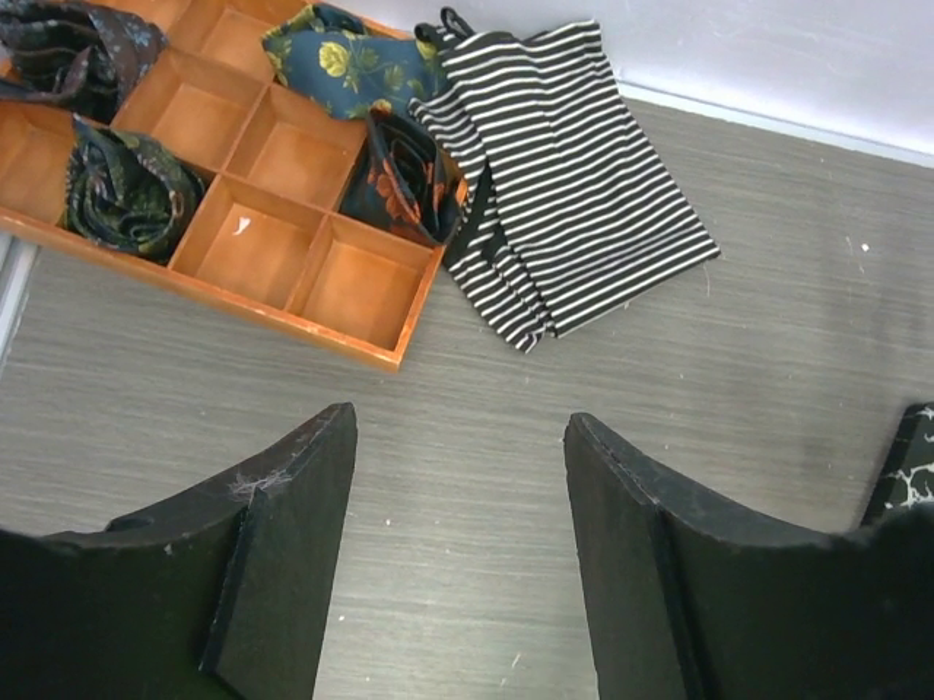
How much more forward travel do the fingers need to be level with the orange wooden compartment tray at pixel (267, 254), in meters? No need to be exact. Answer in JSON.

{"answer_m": 0.27}

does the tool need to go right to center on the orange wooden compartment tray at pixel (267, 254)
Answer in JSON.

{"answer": false}

